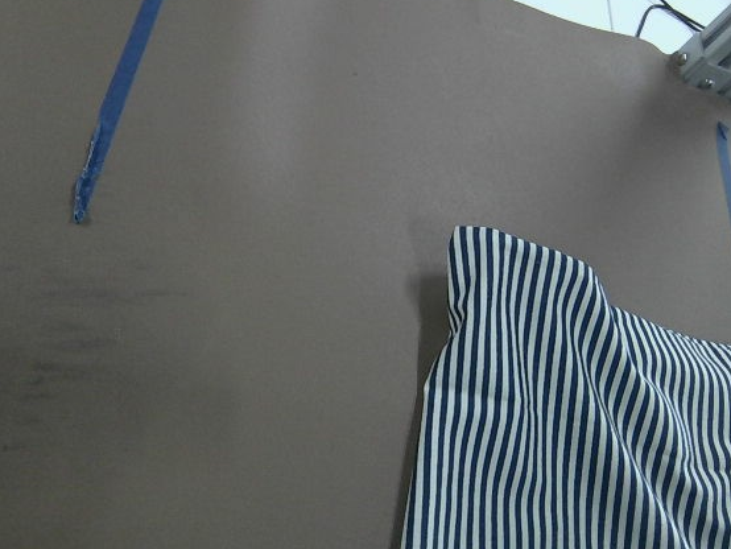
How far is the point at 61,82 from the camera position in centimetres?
30.6

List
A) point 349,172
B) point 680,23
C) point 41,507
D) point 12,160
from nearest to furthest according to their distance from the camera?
point 41,507 < point 12,160 < point 349,172 < point 680,23

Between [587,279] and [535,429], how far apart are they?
0.264 ft

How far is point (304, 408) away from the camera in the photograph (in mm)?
274

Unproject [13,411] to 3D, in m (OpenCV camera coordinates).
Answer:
(-0.138, 0.054, 0.238)

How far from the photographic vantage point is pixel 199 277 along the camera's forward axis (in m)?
0.285

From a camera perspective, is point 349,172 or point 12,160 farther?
point 349,172

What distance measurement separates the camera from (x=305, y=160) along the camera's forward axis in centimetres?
33.2

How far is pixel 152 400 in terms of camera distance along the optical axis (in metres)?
0.256

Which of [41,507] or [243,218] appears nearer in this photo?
[41,507]

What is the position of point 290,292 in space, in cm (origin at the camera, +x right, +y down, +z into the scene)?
(-3.6, 0.9, 29.7)

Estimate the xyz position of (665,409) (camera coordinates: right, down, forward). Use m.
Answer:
(0.151, 0.068, 0.309)

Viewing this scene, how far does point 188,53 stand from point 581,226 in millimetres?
250

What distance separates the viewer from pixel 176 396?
0.259m

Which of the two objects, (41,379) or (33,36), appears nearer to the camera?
(41,379)

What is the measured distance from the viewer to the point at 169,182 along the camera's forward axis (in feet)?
0.988

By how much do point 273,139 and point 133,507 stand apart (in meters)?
0.194

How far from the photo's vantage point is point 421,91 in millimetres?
381

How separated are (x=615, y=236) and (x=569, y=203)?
0.035 meters

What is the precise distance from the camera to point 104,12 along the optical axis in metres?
0.332

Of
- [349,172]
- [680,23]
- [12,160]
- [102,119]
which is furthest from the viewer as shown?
[680,23]

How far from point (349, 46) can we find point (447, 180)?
0.344ft

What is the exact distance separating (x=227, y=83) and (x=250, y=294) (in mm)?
126
